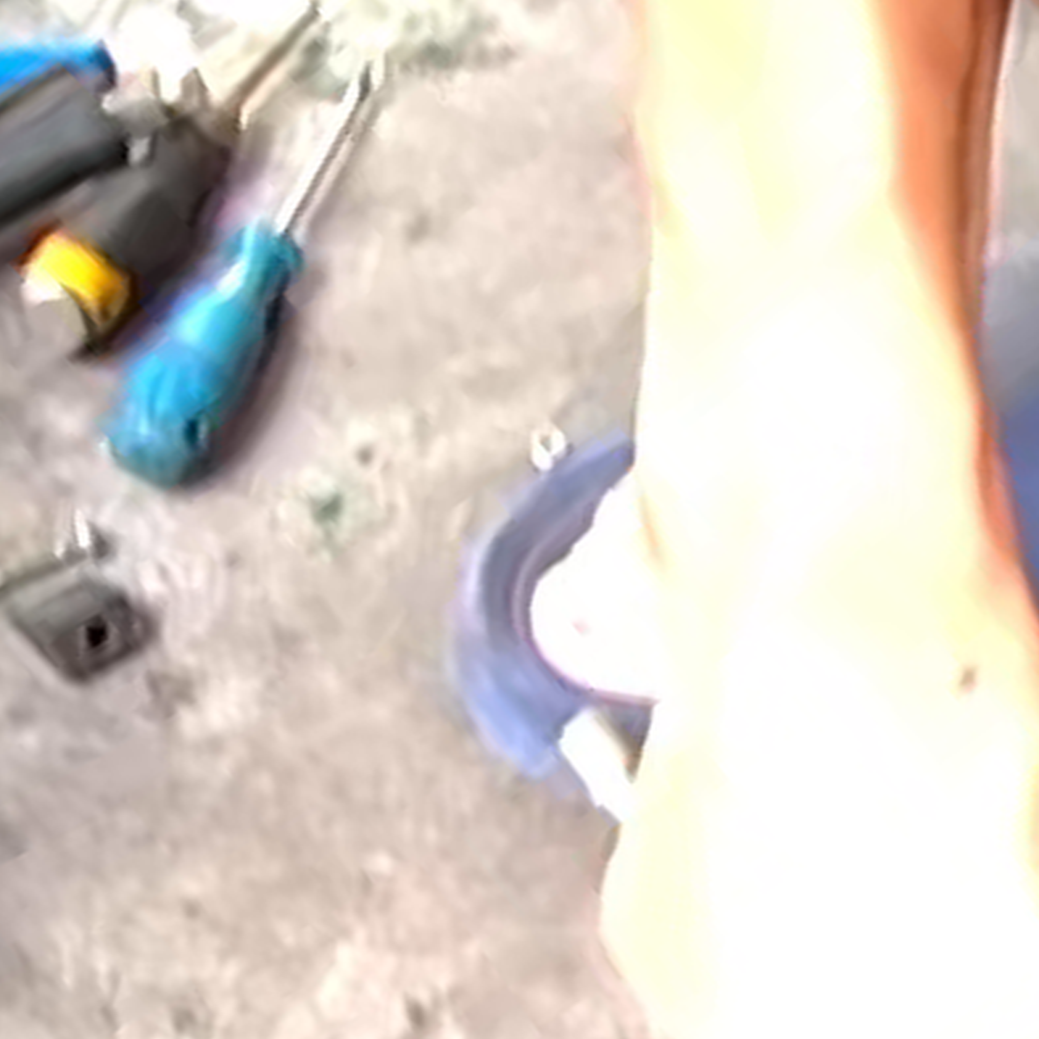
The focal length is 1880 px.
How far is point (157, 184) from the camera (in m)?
0.582
